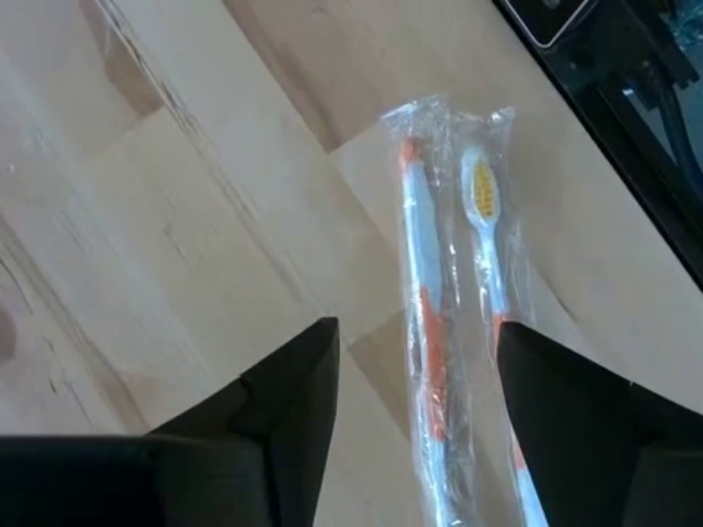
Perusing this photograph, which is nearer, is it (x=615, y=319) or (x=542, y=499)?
(x=542, y=499)

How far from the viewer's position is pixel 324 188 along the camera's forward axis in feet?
0.651

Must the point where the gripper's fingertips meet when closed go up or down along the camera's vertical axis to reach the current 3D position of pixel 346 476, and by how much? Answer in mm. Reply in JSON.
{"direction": "down", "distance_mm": 66}

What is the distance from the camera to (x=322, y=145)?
200 millimetres

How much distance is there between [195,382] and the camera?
0.197m

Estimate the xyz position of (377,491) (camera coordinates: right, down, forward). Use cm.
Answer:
(1.1, 9.2, 19.0)

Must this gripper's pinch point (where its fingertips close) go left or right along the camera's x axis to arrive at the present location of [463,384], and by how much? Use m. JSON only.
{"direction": "right", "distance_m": 0.030}

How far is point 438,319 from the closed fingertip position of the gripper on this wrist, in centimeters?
8.6

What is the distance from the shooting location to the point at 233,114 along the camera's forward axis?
0.665ft

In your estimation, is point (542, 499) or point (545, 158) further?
point (545, 158)

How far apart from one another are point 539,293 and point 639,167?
6.7cm

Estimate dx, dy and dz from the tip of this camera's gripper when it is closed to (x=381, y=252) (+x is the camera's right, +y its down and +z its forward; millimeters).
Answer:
(-4, -24, 87)

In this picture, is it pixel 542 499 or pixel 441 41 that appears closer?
pixel 542 499

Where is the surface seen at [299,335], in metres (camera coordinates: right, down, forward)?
(-0.010, 0.015, 0.096)

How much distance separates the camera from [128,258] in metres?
0.201

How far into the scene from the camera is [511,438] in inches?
7.29

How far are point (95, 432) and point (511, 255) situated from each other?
0.185 m

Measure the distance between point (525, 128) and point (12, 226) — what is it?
0.718 ft

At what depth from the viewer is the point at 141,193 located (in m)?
0.203

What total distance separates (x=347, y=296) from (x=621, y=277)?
0.113m

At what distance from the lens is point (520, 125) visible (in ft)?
0.641

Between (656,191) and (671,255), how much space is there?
0.027 metres

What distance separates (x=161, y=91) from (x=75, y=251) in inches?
3.00

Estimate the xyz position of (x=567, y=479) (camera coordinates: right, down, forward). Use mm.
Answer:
(35, 35, 74)

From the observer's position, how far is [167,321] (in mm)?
199
